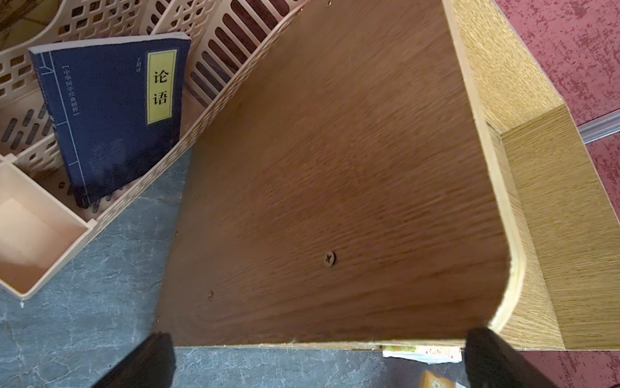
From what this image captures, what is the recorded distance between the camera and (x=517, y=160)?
1.278 feet

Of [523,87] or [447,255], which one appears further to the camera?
[523,87]

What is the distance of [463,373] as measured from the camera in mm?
739

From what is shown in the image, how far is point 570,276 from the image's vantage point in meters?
0.322

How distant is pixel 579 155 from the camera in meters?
0.338

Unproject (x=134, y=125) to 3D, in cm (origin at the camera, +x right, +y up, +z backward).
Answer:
(-19.8, 7.4, -35.2)

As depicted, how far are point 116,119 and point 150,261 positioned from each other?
16.7cm

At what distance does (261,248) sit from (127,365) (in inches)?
5.51

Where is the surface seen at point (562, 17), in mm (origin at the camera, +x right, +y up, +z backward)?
(418, 274, -475)

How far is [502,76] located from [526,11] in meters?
0.255

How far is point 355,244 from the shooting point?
0.148m

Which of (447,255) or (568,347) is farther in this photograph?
(568,347)

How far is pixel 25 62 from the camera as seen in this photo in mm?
325

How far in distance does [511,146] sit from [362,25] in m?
0.319

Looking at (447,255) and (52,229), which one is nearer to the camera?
(447,255)

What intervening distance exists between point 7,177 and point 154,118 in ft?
0.455

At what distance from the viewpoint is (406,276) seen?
0.122 metres

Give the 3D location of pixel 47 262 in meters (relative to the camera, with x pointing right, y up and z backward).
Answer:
(-0.269, -0.065, -0.332)

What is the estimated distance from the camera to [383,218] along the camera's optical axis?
13.7 centimetres

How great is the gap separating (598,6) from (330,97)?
0.565 m

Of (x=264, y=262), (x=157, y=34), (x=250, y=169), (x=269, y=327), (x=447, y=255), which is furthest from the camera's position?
(x=157, y=34)

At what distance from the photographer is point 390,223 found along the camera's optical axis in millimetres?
134

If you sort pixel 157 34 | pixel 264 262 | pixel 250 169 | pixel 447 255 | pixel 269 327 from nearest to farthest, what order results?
pixel 447 255
pixel 269 327
pixel 264 262
pixel 250 169
pixel 157 34
